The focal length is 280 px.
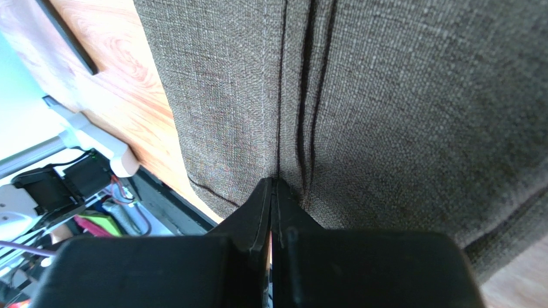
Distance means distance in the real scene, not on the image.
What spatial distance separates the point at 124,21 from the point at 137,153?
205mm

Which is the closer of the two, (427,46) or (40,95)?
(427,46)

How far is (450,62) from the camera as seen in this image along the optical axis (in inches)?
2.67

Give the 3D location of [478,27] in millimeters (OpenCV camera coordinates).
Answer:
(45, -28, 61)

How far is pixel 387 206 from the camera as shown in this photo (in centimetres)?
10.6

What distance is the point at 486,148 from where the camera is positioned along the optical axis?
7.2 cm

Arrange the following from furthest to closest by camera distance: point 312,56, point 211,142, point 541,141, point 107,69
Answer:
point 107,69, point 211,142, point 312,56, point 541,141

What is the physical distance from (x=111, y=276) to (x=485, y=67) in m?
0.082

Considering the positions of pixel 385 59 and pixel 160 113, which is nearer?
pixel 385 59

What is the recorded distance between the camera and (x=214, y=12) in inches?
4.16

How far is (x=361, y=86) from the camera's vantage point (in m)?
0.087

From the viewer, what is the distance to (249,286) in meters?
0.056

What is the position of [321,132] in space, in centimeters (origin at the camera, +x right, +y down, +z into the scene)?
(1.8, -0.8, 10.8)

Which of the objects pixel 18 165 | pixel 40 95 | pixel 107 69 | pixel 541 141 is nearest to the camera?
pixel 541 141

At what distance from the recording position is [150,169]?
342mm

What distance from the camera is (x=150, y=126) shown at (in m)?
0.248

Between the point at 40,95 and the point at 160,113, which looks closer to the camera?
the point at 160,113

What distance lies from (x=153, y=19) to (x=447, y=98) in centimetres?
12.6

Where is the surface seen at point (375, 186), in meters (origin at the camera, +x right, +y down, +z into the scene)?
(0.038, 0.012, 0.105)

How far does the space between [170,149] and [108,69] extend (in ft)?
0.283

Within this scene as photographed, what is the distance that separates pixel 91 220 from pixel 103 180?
1.238ft

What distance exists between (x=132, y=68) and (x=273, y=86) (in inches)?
5.68

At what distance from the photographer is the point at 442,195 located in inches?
3.46
